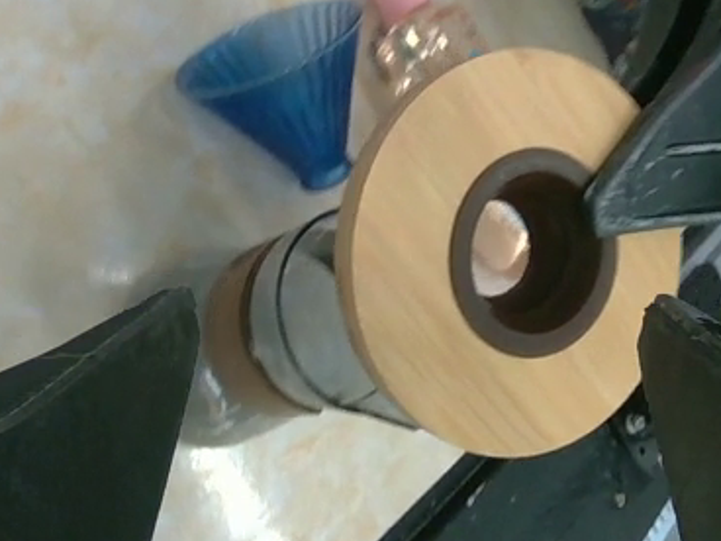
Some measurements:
Q: Can you tell if pixel (65, 296) is closer to the camera than pixel (71, 498)?
A: No.
Q: Looking at this photo, is pixel (249, 244) or pixel (388, 353) farther from where the picture was taken?
A: Farther: pixel (249, 244)
Q: In this picture, how far from the camera is pixel (516, 326)?
A: About 9.0 inches from the camera.
Q: Need depth of pixel (100, 175) from the camera.
A: Roughly 13.9 inches from the viewpoint.
Q: what depth is pixel (194, 463) at
A: 14.0 inches from the camera.
